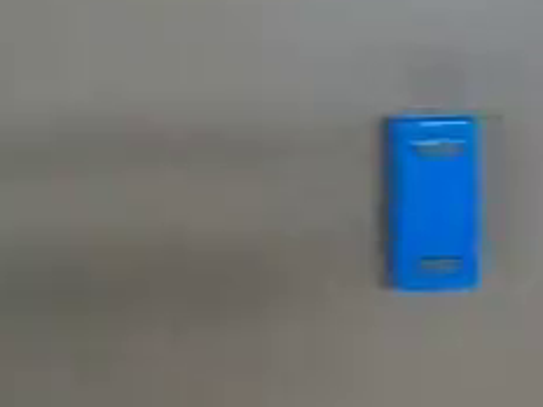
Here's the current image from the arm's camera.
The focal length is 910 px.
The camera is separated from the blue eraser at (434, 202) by 56 centimeters.
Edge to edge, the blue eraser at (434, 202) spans 6 centimeters.
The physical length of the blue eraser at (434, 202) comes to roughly 11 centimeters.
